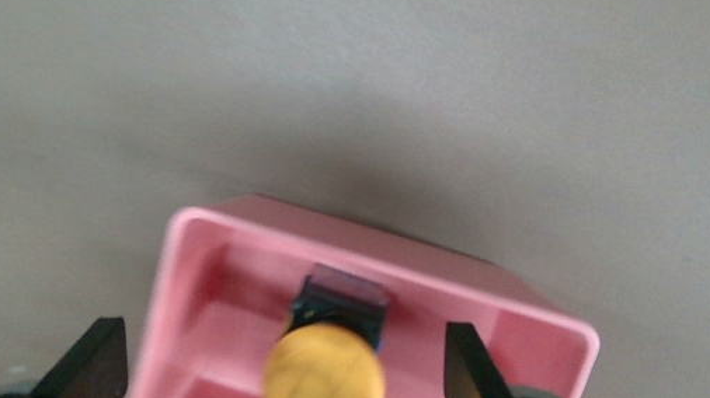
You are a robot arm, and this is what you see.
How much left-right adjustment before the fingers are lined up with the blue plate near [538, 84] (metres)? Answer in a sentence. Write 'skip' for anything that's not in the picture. skip
